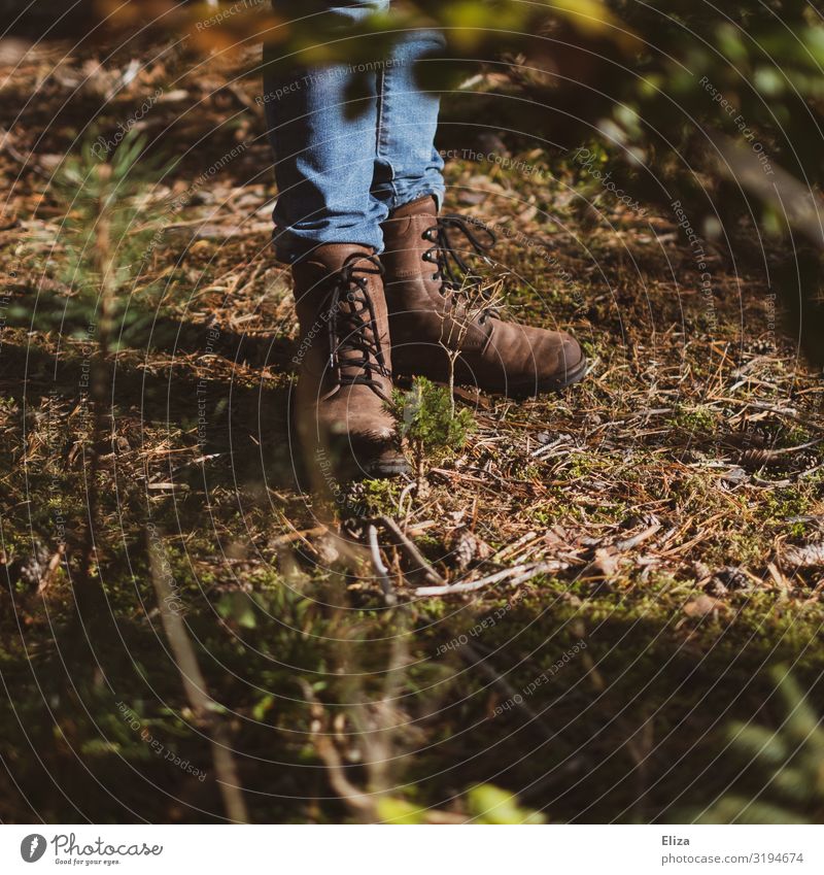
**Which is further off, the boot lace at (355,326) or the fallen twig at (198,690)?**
boot lace

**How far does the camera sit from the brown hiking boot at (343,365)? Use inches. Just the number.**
46.5

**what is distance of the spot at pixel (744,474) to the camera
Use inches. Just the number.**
45.1

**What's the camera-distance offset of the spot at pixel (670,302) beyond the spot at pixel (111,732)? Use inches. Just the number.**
17.6

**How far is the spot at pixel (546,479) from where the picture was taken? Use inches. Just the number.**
45.1

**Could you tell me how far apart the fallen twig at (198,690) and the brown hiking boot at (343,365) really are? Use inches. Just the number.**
14.2

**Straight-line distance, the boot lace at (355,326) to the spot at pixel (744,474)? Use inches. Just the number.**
15.0

